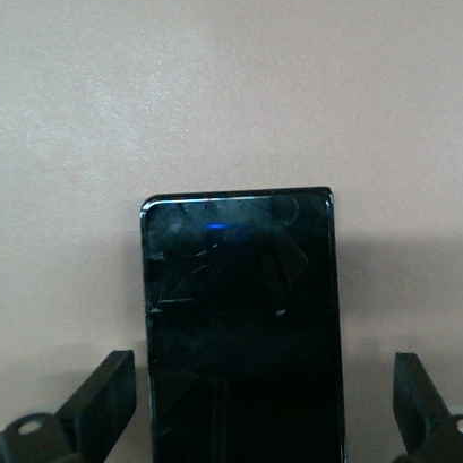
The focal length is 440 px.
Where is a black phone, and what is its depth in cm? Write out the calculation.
Position in the image: (242, 315)
Edge pixels: (147, 334), (338, 324)
Apparent size = sqrt((338 - 147)**2 + (334 - 324)**2) = 191 px
Actual size ~ 6.5 cm
Depth = focal length * actual size / apparent size = 440 * 6.5 / 191 = 15.0 cm
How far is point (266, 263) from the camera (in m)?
0.149
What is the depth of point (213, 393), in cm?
14.6
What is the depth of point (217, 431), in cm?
14.6
